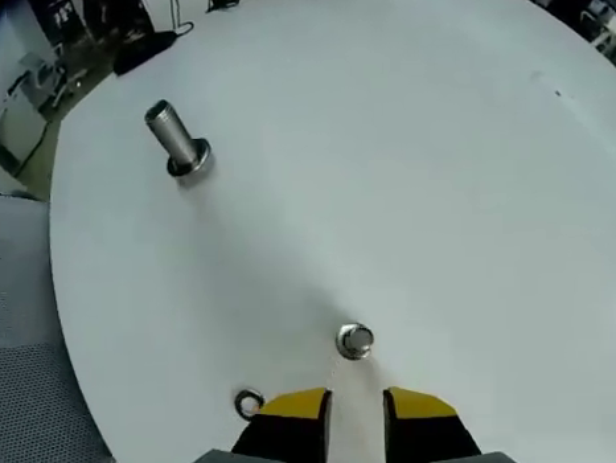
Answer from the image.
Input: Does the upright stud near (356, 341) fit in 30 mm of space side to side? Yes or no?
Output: yes
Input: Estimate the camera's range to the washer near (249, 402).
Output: around 137 mm
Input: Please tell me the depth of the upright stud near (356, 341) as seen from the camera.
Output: around 145 mm
